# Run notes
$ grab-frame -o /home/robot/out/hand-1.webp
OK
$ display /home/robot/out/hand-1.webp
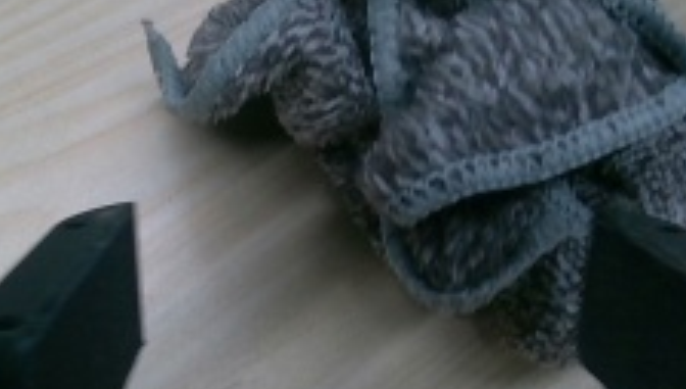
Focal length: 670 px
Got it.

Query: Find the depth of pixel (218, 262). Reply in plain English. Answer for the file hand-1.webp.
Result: Along the camera's viewing axis, pixel (218, 262) is 15.0 centimetres out.
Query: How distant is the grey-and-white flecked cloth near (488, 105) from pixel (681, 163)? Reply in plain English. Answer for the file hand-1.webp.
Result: The direct distance between pixel (681, 163) and the grey-and-white flecked cloth near (488, 105) works out to 3.7 centimetres.
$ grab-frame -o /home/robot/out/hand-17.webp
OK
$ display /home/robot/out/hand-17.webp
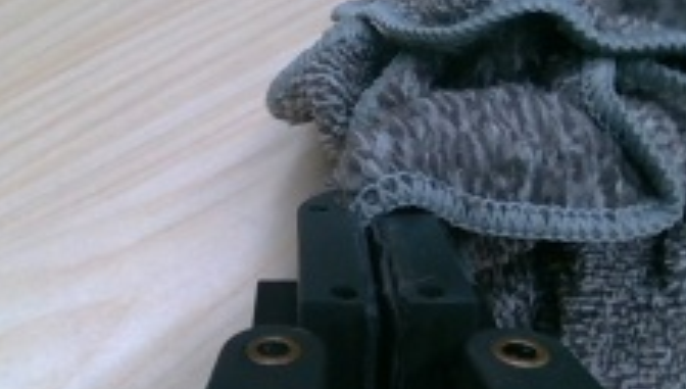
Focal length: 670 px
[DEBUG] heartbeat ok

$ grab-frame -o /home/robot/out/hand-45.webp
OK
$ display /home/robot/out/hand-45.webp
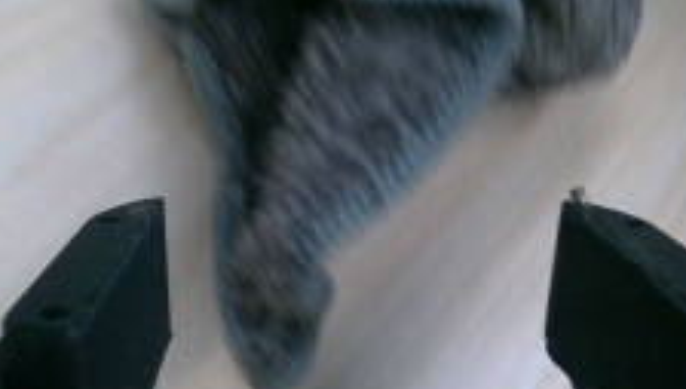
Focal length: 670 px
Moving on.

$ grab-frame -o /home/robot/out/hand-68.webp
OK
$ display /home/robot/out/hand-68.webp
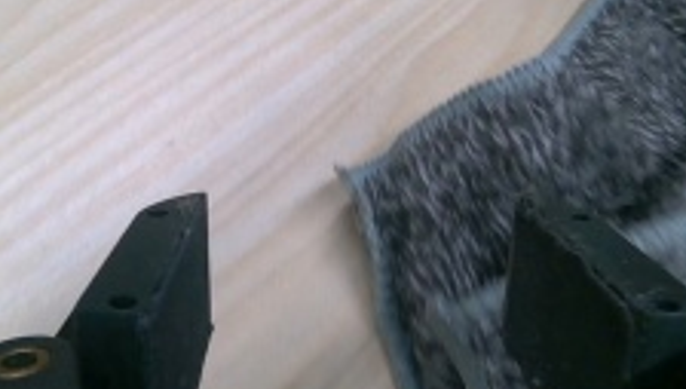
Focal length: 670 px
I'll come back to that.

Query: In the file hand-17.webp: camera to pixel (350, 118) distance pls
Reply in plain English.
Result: The scene depth at pixel (350, 118) is 14.3 centimetres.
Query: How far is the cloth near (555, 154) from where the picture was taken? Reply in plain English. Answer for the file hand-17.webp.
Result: The camera's distance to the cloth near (555, 154) comes out to 10.7 centimetres.
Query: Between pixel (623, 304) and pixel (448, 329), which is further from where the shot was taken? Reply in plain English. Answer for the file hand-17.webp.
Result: Comparing pixel (448, 329) with pixel (623, 304), the object at greater depth is pixel (623, 304).
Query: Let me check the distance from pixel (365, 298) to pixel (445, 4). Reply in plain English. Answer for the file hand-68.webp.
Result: A string stretched from pixel (365, 298) to pixel (445, 4) would measure 10.2 centimetres.
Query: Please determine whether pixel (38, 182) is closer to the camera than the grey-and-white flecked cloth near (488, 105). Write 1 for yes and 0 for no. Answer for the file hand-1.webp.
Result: 0
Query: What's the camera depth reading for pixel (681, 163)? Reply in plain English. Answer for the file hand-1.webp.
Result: The camera's distance to pixel (681, 163) comes out to 12.2 centimetres.
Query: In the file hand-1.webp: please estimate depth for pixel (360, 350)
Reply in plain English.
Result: Pixel (360, 350) sits 14.2 centimetres from the camera.
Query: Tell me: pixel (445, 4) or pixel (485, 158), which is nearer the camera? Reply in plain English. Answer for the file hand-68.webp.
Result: Comparing pixel (445, 4) and pixel (485, 158), the smaller distance from the camera belongs to pixel (485, 158).
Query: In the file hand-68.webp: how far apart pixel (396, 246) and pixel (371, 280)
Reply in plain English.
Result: Taking depth into account, pixel (396, 246) and pixel (371, 280) are 1.0 centimetres apart.
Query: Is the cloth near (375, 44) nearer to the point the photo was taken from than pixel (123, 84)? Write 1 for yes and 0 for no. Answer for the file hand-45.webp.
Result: 1
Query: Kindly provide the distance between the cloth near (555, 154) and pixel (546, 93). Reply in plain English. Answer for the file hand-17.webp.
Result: The direct distance between the cloth near (555, 154) and pixel (546, 93) works out to 1.9 centimetres.
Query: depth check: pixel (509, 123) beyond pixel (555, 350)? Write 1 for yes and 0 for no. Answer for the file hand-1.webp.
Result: 0
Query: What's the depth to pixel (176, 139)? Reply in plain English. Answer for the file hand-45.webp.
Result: The depth of pixel (176, 139) is 16.3 centimetres.
